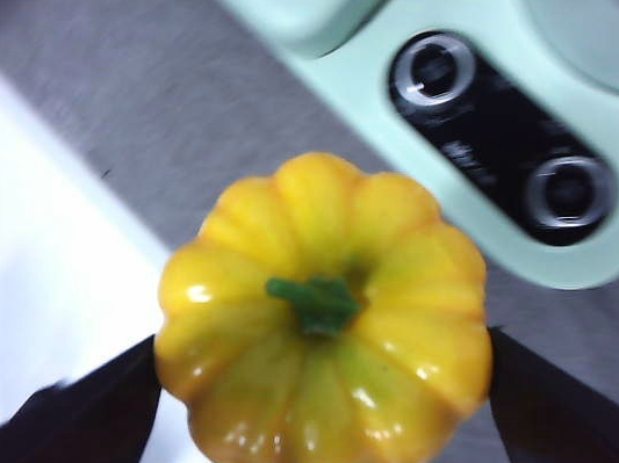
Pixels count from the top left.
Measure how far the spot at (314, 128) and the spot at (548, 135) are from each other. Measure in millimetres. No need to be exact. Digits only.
145
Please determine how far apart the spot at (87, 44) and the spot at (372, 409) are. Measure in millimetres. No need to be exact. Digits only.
366
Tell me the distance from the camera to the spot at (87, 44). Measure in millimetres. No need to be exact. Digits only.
379
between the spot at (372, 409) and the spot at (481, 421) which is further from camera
spot at (481, 421)
